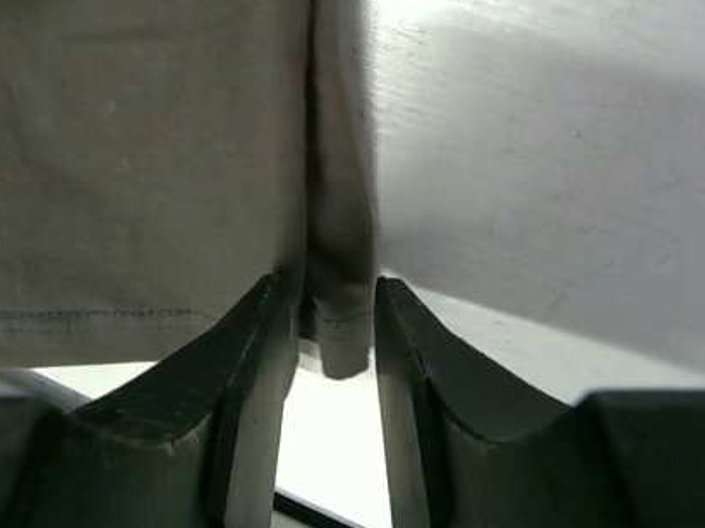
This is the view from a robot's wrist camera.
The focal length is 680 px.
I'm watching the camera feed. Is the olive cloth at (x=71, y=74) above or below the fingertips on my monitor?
Above.

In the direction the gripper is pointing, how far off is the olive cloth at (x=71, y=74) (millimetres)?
40mm.

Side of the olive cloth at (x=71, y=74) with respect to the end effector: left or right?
Left.

